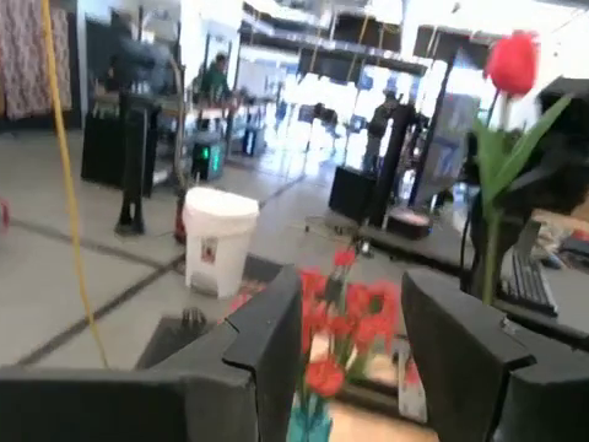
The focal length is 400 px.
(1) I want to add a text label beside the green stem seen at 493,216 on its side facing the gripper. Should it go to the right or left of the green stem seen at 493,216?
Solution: left
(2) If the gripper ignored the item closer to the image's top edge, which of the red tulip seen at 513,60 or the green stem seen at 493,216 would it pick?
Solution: the green stem
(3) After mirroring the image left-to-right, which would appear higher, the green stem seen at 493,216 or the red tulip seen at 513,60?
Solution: the red tulip
